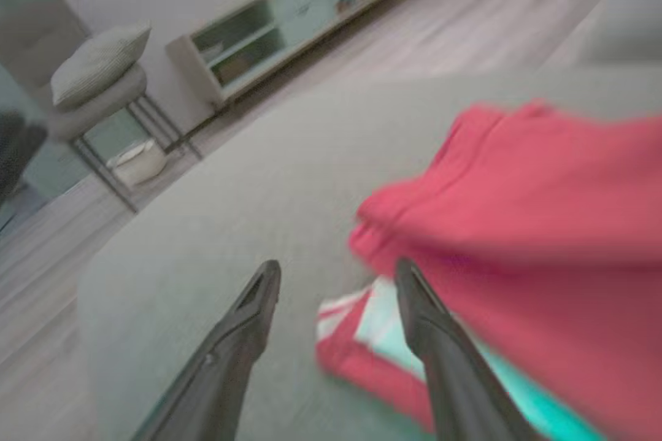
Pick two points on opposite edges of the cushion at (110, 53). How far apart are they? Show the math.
Actual size ≈ 44.6 cm
Opposite edges: (52, 98), (149, 24)
Size in the image = √((149 − 52)² + (98 − 24)²) = 122 px
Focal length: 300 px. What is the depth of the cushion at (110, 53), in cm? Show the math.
Depth = focal length × actual size ÷ size in the image = 300 × 44.6 ÷ 122 = 109.7 cm
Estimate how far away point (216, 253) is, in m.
0.269
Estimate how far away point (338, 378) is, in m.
0.148
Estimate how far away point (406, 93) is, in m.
0.345
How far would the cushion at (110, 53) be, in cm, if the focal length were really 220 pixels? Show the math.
Depth = focal length × actual size ÷ size in the image = 220 × 44.6 ÷ 122 = 80.4 cm
